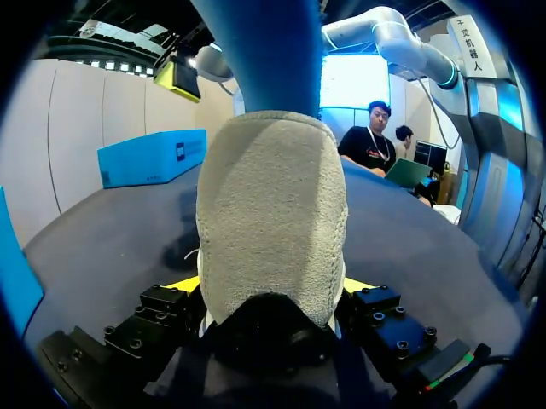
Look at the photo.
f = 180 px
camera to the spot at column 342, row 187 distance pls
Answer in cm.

8.4 cm

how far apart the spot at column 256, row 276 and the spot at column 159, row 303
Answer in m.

0.053 m

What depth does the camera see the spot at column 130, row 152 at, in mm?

375 mm

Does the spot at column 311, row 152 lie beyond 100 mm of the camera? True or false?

false

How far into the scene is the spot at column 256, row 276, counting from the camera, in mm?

76 mm

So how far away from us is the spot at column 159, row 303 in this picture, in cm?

6.8 cm

